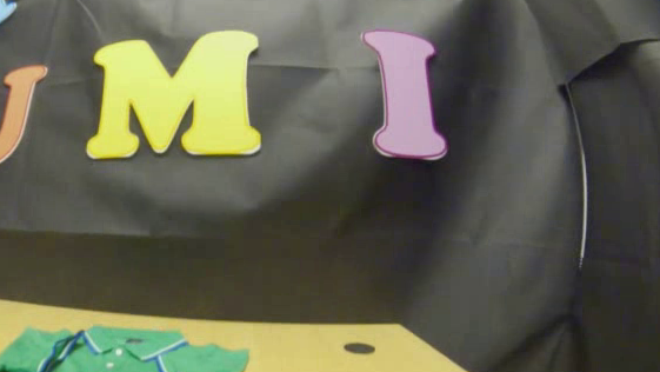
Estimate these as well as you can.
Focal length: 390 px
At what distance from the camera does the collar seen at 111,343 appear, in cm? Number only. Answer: 43.7
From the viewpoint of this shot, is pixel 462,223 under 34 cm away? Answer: no
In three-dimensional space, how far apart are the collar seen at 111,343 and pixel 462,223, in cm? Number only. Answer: 69.0
